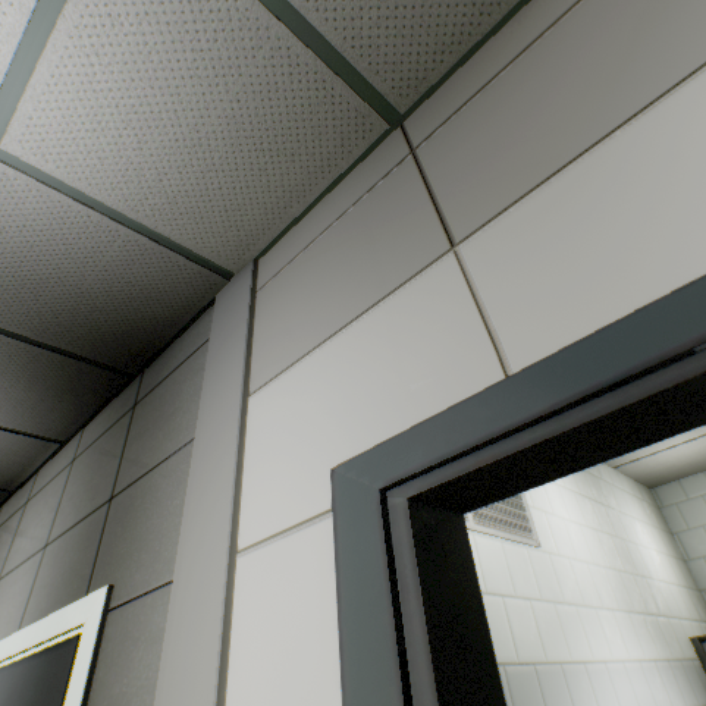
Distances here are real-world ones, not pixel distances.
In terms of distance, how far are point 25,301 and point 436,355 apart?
6.57 ft

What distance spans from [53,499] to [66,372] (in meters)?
0.91

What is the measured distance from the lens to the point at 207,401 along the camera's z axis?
1.82 m

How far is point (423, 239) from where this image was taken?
1269mm

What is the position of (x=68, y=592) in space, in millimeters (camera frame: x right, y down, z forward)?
(-1253, 1040, 2198)

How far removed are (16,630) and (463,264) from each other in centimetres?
286

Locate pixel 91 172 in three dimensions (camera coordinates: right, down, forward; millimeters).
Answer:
(-938, -655, 1645)

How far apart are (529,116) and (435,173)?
0.97 ft

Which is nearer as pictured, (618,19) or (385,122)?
(618,19)

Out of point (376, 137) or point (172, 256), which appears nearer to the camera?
point (376, 137)

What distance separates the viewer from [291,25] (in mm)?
1318

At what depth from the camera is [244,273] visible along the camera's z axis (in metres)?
2.05

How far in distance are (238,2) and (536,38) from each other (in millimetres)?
847

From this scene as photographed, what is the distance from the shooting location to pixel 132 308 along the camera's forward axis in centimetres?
223

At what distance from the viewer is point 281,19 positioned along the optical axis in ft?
4.28

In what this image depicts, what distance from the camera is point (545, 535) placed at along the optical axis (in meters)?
2.86

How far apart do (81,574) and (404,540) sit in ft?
6.07

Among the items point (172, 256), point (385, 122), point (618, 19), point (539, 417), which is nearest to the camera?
point (539, 417)

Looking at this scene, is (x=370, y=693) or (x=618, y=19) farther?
(x=618, y=19)

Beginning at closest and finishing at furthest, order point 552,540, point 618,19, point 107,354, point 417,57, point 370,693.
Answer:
point 370,693, point 618,19, point 417,57, point 107,354, point 552,540

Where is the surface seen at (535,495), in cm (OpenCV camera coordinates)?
(114, 87, 302)

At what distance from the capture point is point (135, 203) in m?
1.76

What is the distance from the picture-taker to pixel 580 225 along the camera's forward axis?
0.92m
